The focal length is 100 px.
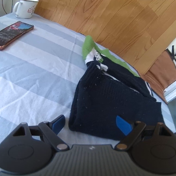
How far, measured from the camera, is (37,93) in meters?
0.154

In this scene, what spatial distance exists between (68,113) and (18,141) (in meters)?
0.113

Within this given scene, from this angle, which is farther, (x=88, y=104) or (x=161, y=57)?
(x=161, y=57)

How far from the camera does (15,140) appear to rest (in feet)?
0.175

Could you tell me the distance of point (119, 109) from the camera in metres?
0.224

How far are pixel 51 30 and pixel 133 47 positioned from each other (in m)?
0.417

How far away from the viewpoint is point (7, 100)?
117mm

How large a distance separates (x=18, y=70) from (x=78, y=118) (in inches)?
5.65

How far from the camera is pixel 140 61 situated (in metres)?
0.525

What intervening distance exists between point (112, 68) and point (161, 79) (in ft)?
1.783

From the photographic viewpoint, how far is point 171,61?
0.483 m

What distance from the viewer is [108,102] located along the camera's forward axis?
0.725 feet

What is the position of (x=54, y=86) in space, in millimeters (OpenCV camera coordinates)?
(-64, -4, 182)

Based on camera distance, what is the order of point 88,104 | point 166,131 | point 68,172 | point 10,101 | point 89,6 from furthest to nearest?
point 89,6 → point 88,104 → point 10,101 → point 166,131 → point 68,172

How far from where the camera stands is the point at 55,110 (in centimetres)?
15.6

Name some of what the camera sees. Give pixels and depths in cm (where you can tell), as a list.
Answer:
- white enamel mug (25, 8)
- wooden floor (116, 27): 41.8 cm
- copper case (10, 35)
- small navy knit garment (110, 100): 22.7 cm

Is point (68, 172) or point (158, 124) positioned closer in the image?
point (68, 172)

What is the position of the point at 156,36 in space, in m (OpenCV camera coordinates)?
(0.374, -0.289, 0.405)
